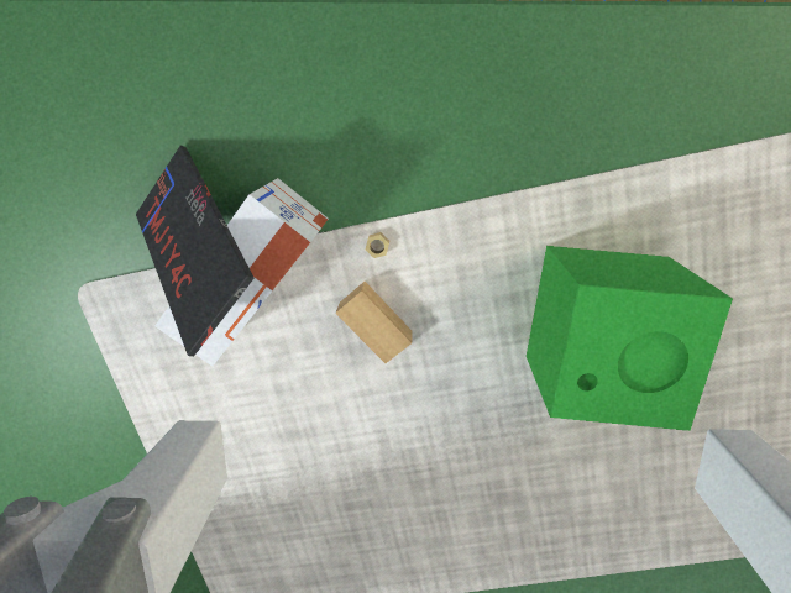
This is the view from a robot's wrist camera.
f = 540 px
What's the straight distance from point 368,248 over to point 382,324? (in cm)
approximately 4.5 cm

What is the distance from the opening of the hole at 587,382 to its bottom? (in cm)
approximately 0.4 cm

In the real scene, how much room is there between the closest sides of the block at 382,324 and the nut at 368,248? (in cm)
approximately 1.8 cm

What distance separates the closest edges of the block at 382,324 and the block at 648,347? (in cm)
approximately 7.4 cm

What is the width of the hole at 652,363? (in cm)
approximately 3.4 cm

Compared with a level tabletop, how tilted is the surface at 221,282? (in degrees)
approximately 48 deg

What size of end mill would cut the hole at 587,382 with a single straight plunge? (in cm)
approximately 1.0 cm

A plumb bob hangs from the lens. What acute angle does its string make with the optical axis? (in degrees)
approximately 21 deg

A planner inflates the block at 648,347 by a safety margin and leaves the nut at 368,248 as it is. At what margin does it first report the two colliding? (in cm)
approximately 9.2 cm

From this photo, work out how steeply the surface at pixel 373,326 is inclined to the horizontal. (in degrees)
approximately 0 deg

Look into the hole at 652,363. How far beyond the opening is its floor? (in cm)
approximately 0.3 cm

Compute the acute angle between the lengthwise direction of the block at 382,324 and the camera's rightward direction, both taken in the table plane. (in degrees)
approximately 48 deg

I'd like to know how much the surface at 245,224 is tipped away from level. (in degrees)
approximately 0 deg

